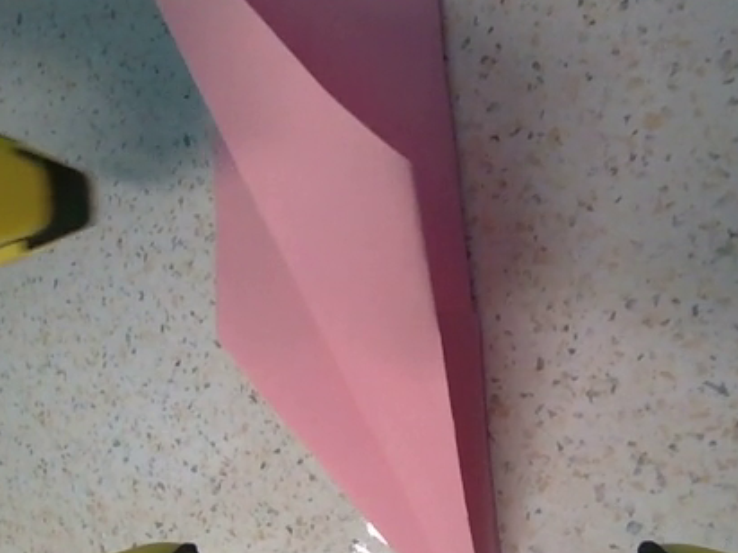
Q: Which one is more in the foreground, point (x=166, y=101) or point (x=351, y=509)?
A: Point (x=351, y=509) is nearer.
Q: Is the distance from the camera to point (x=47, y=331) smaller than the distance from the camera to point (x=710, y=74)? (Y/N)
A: N.
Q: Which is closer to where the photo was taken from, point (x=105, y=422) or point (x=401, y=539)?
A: Point (x=401, y=539) is nearer the lens.
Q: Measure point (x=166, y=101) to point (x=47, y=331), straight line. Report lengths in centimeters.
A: About 11.6 cm, straight-line.
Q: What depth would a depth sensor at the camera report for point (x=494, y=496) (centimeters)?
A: It's roughly 18.0 cm from the lens.
